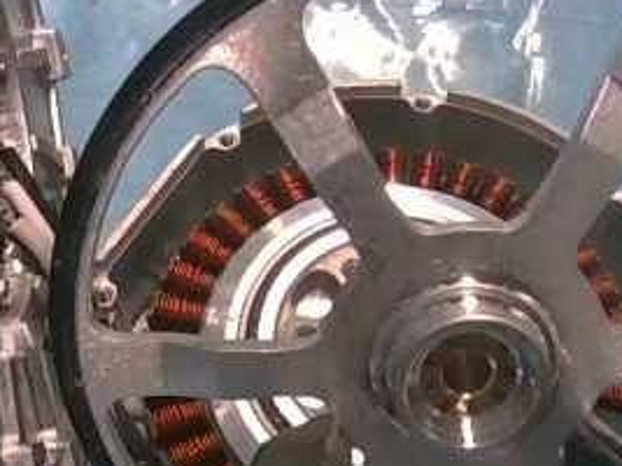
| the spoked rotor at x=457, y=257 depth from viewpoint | 90 mm |
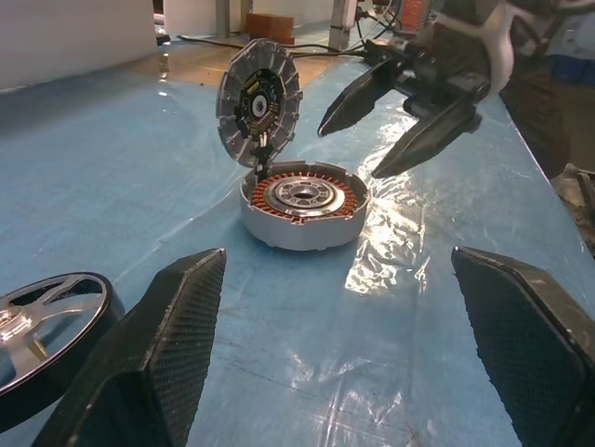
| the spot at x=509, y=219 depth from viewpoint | 304 mm |
